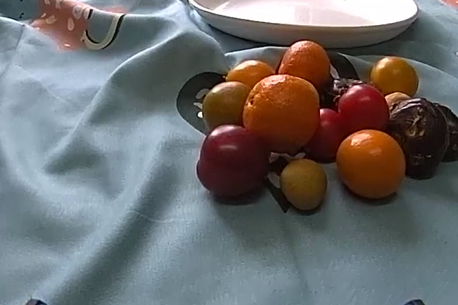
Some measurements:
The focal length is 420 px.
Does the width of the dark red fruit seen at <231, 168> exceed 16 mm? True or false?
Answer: true
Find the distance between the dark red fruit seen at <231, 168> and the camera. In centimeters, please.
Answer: 21.8 cm
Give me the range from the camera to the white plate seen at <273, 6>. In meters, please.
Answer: 0.467 m
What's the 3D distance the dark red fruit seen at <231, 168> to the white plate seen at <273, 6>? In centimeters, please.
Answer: 32.8 cm
